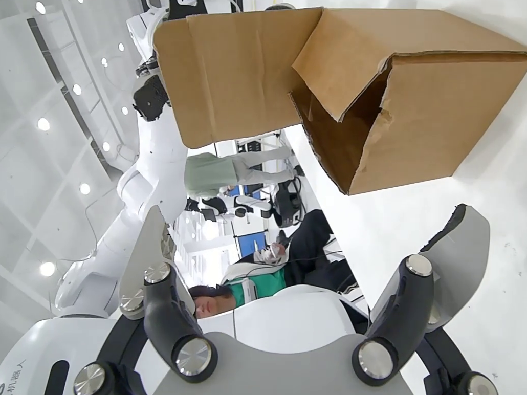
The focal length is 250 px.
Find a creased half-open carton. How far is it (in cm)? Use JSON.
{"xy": [392, 96], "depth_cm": 10.0}
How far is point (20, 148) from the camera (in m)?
3.389
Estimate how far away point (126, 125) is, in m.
4.961
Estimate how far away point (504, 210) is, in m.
0.134
